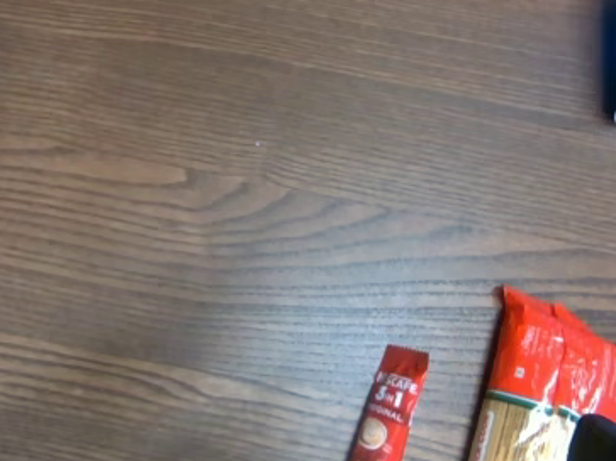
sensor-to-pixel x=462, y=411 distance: 33.4 centimetres.
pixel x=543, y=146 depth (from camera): 38.6 centimetres.
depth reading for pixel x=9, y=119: 34.6 centimetres.
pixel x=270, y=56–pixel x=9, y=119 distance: 17.7 centimetres.
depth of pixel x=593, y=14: 41.9 centimetres.
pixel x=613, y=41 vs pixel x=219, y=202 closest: Pixel x=219, y=202.
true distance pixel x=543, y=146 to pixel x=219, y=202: 22.2 centimetres.
